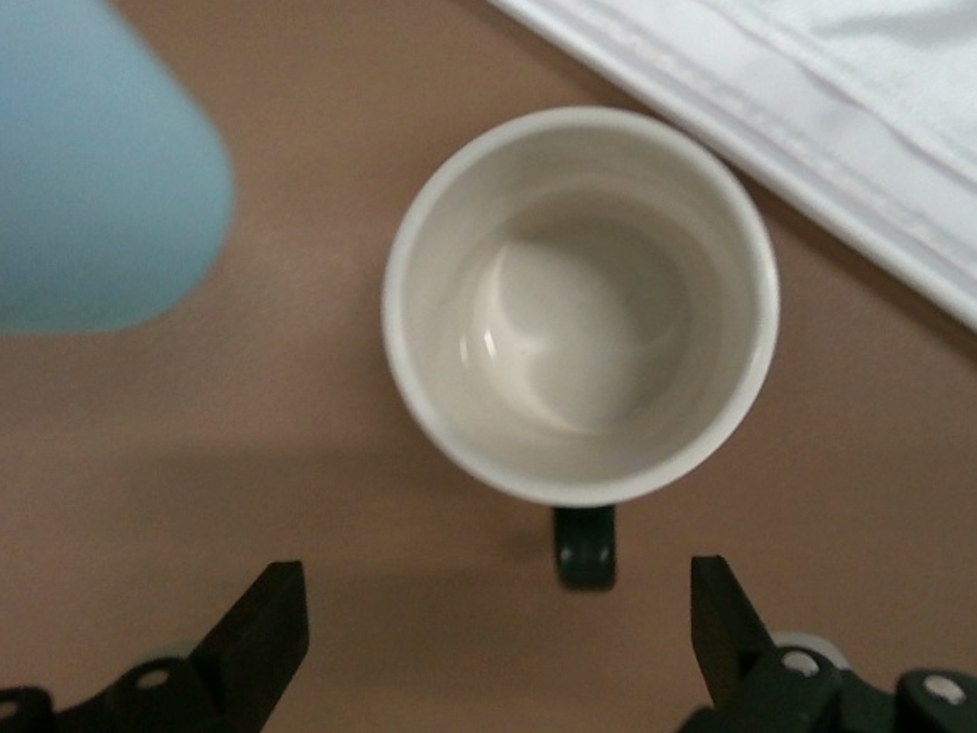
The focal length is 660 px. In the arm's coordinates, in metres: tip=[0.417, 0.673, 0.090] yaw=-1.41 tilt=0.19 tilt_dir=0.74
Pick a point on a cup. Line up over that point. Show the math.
Cup: pixel (580, 284)
Where the gripper would land: (537, 498)
Gap right in the picture ~ 0.019 m
Gap up in the picture ~ 0.079 m
Picture right, in the arm's axes = (cos(yaw), sin(yaw)) = (cos(-1.41), sin(-1.41)) = (0.160, -0.987)
Picture up, in the arm's axes = (-sin(yaw), cos(yaw)) = (0.987, 0.160)
Move = gap right * picture right + gap up * picture up = 0.019 * (0.160, -0.987) + 0.079 * (0.987, 0.160) = (0.081, -0.006) m
Goal = tip + move = (0.417, 0.673) + (0.081, -0.006) = (0.498, 0.667) m
Length of the move = sqrt(0.081**2 + (-0.006)**2) = 0.081 m
Lined up before moving (within 0.02 m)? 0.081 >= 0.02, so no
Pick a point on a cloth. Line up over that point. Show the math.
Cloth: pixel (884, 70)
Where the gripper would land: (537, 498)
Gap right in the picture ~ 0.133 m
Gap up in the picture ~ 0.158 m
Picture right, in the arm's axes = (cos(yaw), sin(yaw)) = (cos(-1.41), sin(-1.41)) = (0.160, -0.987)
Picture up, in the arm's axes = (-sin(yaw), cos(yaw)) = (0.987, 0.160)
Move = gap right * picture right + gap up * picture up = 0.133 * (0.160, -0.987) + 0.158 * (0.987, 0.160) = (0.177, -0.106) m
Goal = tip + move = (0.417, 0.673) + (0.177, -0.106) = (0.594, 0.567) m
Length of the move = sqrt(0.177**2 + (-0.106)**2) = 0.206 m
Lined up before moving (within 0.02 m)? 0.206 >= 0.02, so no
